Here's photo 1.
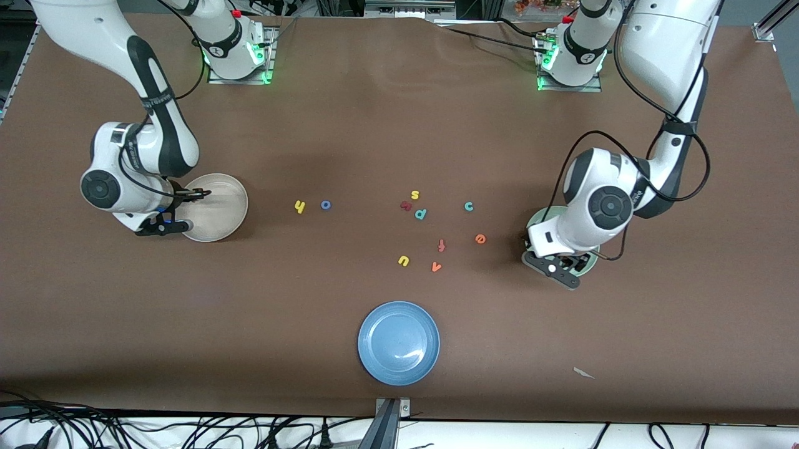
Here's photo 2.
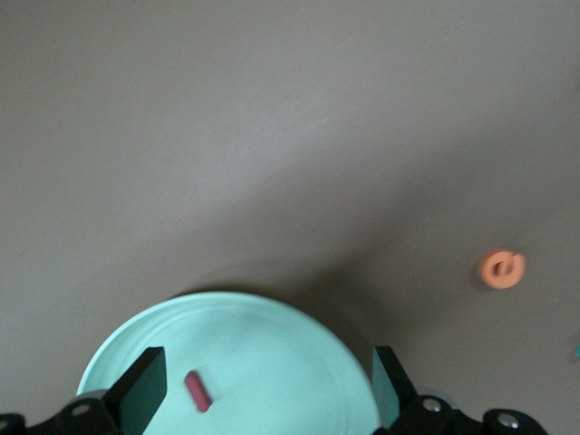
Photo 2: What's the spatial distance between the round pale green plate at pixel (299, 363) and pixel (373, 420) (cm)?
Approximately 5.8 cm.

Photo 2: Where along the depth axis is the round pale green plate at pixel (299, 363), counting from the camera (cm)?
Depth: 23.3 cm.

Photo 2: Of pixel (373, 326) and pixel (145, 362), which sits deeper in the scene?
Looks like pixel (373, 326).

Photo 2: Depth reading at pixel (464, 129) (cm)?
22.3 cm.

